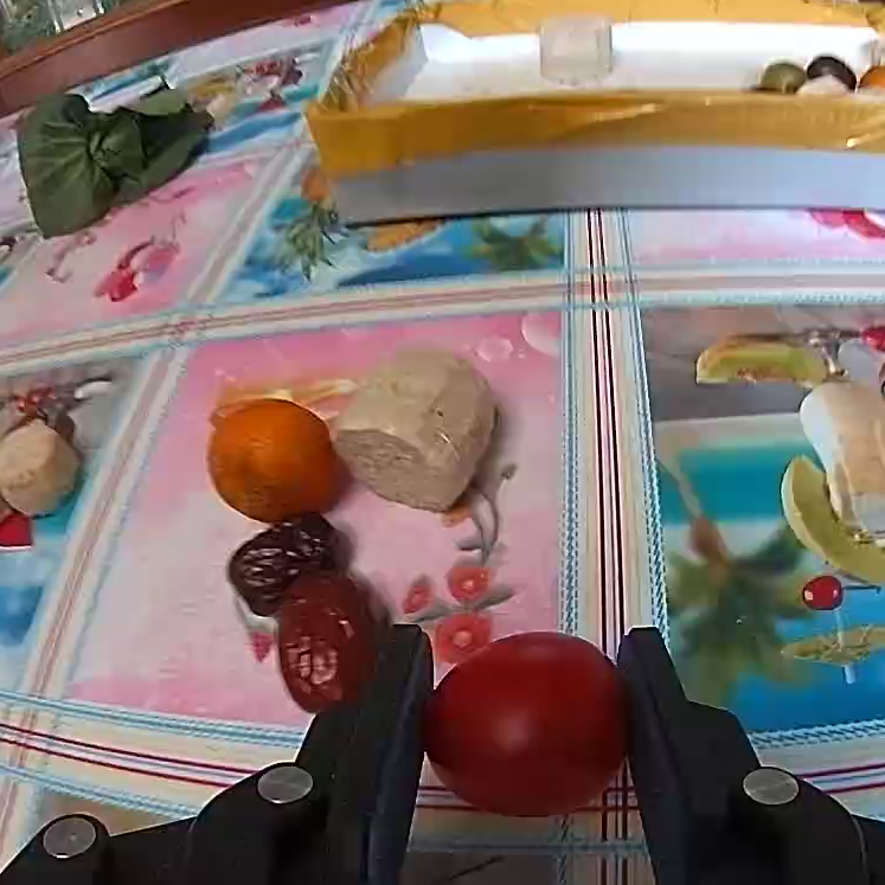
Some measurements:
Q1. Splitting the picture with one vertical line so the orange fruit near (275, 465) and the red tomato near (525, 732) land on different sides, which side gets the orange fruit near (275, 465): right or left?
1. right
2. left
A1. 2

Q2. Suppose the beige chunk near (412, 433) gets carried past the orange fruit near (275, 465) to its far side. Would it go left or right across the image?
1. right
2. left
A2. 2

